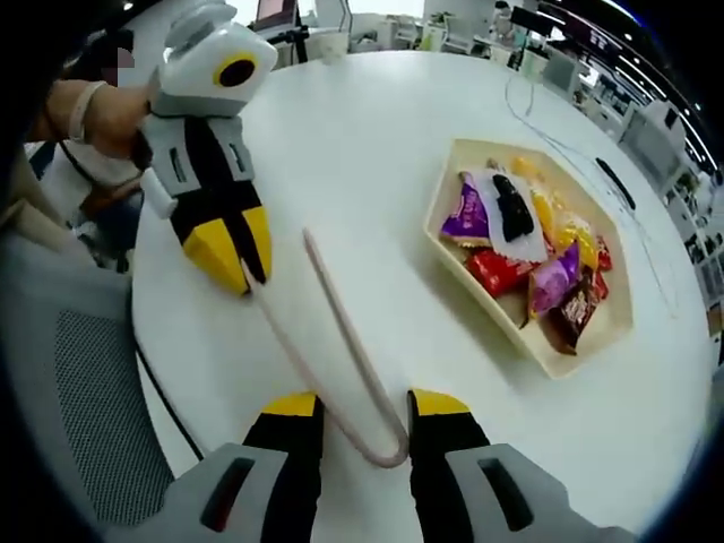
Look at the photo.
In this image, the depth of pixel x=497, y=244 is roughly 13.3 centimeters.
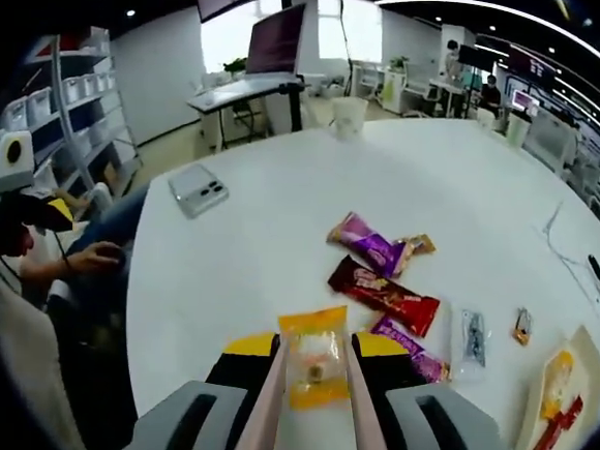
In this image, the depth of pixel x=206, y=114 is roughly 40.6 centimeters.
